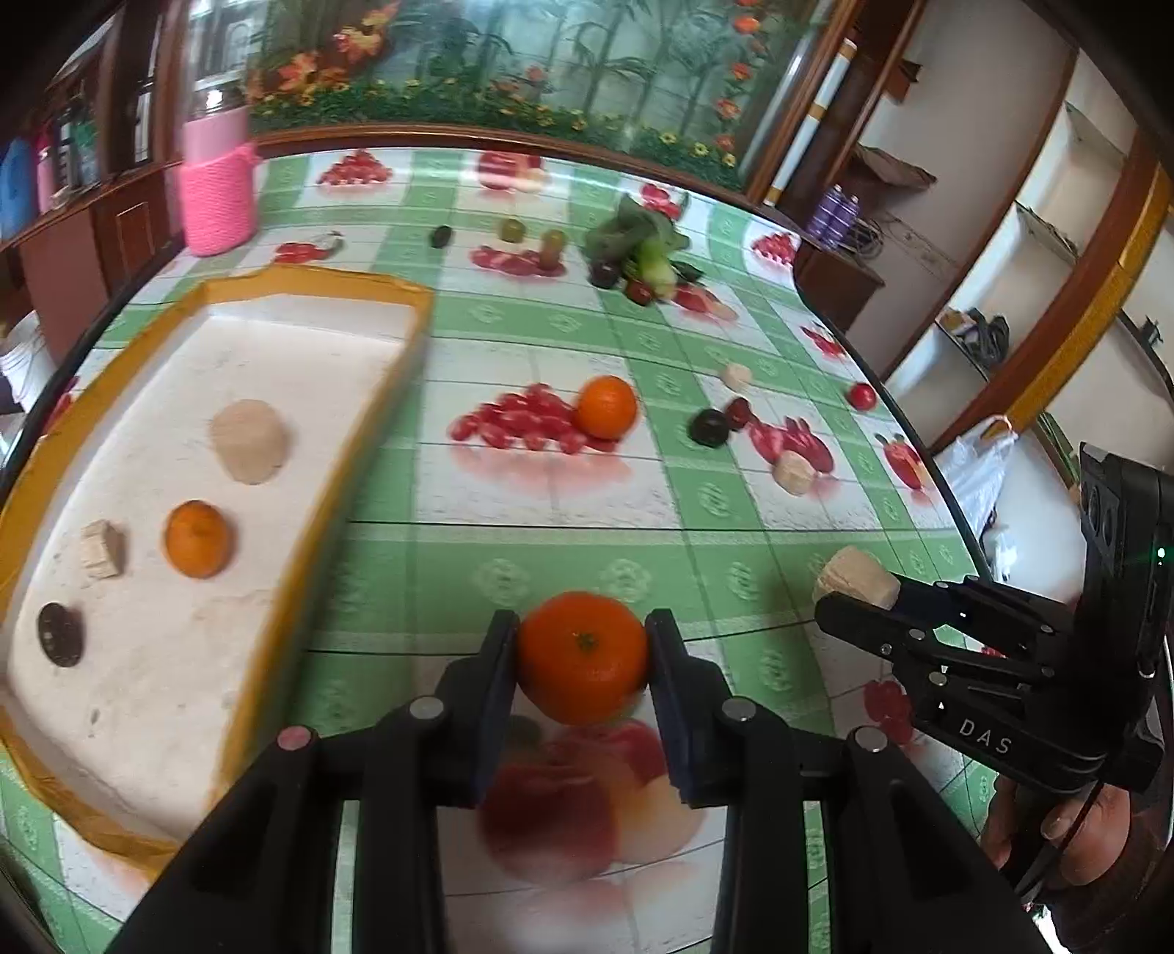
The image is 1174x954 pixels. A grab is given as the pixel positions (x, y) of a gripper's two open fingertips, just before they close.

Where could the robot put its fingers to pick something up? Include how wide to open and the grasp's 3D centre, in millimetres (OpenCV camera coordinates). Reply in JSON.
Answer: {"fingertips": [[227, 506], [285, 410]], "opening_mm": 62, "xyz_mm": [-152, -24, 173]}

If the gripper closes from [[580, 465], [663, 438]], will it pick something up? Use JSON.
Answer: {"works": false, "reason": "slips"}

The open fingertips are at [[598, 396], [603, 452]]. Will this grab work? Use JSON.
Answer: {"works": true}

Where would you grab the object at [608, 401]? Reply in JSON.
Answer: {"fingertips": [[557, 407], [643, 429]]}

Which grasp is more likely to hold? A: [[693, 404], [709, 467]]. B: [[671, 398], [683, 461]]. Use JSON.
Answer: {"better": "A", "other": "slips"}

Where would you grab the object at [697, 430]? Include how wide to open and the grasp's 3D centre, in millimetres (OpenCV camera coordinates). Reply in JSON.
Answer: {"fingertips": [[668, 429], [738, 434]], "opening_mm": 56, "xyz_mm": [80, -47, 277]}

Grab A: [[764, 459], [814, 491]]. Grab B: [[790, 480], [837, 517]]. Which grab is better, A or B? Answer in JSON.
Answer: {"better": "A", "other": "finger_hits_object"}

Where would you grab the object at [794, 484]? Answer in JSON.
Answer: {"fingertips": [[765, 450], [815, 501]]}

